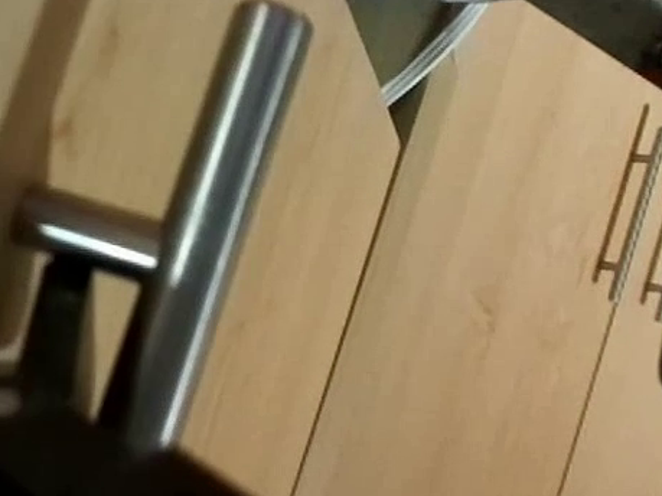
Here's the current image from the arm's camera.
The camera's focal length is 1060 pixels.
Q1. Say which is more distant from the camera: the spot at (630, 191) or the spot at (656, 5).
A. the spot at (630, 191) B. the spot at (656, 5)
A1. B

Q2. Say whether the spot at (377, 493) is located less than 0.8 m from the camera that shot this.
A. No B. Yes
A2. A

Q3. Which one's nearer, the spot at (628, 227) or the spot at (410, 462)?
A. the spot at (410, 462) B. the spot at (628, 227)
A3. A

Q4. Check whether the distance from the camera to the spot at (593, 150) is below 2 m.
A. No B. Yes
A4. B

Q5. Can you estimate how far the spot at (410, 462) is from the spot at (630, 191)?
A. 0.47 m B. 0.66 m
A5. A

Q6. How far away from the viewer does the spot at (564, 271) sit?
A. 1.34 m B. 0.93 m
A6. A

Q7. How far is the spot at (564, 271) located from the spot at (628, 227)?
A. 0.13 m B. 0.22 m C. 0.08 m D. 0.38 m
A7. A

